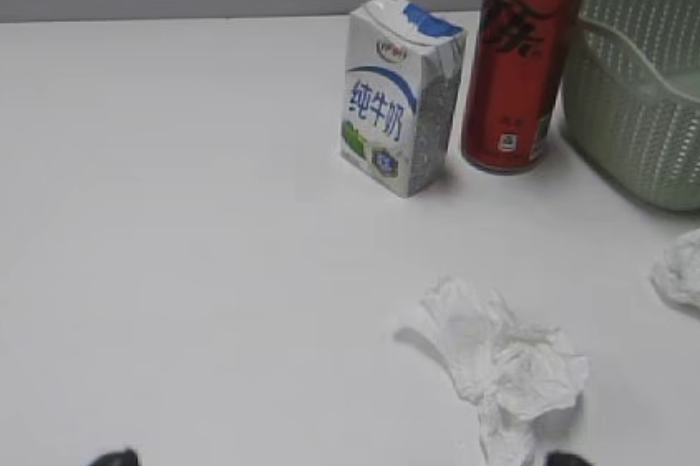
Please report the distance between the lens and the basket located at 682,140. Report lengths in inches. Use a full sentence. From where the picture was taken, the basket located at 682,140 is about 18.6 inches away.
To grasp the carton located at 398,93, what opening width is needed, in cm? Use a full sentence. Width-wise, the carton located at 398,93 comes in at 7.1 centimeters.
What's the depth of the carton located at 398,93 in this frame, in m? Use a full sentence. From where the picture was taken, the carton located at 398,93 is about 0.496 meters away.
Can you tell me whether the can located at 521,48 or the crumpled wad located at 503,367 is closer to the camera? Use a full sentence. In the comparison between the can located at 521,48 and the crumpled wad located at 503,367, the closer to the camera is the crumpled wad.
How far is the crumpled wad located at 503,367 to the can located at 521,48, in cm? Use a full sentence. The actual distance between the crumpled wad located at 503,367 and the can located at 521,48 is close to 19.9 centimeters.
